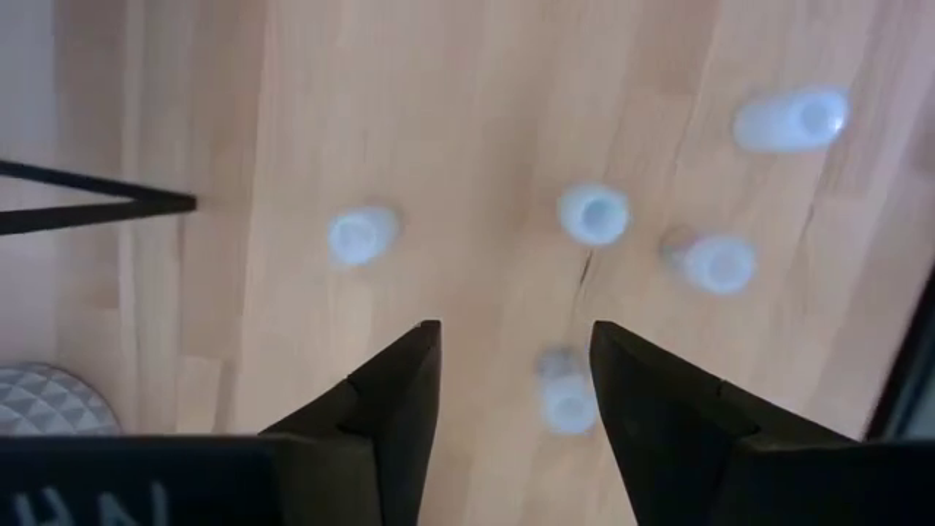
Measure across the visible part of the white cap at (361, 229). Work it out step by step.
Real span ≈ 3.0 cm
Edges: (351, 209), (375, 256)
Apparent span = √((375 - 351)² + (256 - 209)²) = 53 px
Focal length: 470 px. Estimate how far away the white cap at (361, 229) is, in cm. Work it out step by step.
Depth = focal length × real span / apparent span = 470 × 3.0 / 53 = 26.6 cm
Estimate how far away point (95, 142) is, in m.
0.320
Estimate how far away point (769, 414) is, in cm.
6.5
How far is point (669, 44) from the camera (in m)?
0.298
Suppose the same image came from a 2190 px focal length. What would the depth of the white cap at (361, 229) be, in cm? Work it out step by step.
Depth = focal length × real span / apparent span = 2190 × 3.0 / 53 = 124.0 cm
